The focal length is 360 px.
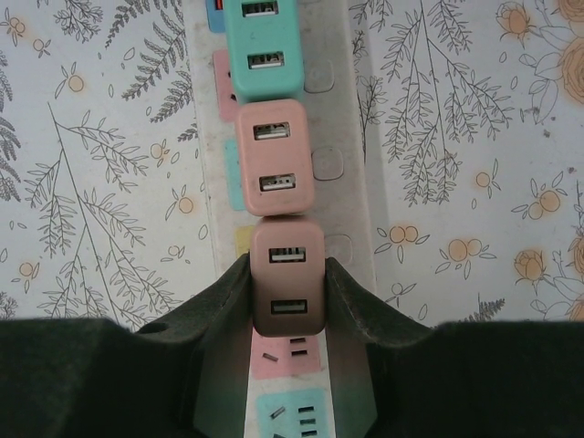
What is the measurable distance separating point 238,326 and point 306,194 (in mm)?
58

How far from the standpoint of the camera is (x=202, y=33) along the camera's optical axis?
16.2cm

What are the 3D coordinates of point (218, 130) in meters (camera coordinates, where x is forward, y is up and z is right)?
(0.163, 0.039, -0.034)

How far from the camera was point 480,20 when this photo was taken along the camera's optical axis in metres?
0.200

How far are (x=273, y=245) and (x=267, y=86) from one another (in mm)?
54

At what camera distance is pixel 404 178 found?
0.670 ft

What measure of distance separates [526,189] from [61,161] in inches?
10.41

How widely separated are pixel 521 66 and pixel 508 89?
1.5cm

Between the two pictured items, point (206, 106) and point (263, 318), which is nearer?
point (263, 318)

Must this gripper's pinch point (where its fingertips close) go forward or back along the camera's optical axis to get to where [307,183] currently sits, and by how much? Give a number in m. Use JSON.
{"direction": "back", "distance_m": 0.026}

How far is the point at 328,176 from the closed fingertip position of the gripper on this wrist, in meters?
0.046

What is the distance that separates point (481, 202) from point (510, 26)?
0.329ft

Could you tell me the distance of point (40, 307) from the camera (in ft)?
0.662

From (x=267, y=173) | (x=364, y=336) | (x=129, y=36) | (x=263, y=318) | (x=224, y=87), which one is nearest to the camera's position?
(x=364, y=336)

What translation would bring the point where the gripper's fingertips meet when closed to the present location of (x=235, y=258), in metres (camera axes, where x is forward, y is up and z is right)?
(0.017, 0.000, -0.025)

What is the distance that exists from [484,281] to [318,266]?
0.450ft

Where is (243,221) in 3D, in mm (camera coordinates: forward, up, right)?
(165, -2, -23)

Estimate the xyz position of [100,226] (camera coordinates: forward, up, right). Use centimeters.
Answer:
(20.0, -0.5, -10.8)

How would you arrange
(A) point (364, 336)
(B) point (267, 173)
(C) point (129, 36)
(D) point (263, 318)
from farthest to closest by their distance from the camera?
(C) point (129, 36), (B) point (267, 173), (D) point (263, 318), (A) point (364, 336)

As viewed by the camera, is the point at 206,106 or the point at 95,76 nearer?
the point at 206,106

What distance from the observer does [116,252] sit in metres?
0.201

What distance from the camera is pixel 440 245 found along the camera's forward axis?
8.15 inches

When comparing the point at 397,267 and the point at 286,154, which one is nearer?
the point at 286,154

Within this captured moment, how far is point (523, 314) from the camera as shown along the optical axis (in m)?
0.211

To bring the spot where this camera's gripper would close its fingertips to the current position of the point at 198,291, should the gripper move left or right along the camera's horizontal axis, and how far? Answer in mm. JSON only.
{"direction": "left", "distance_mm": 53}

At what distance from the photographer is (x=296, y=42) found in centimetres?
12.2

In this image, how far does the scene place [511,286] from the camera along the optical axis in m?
0.210
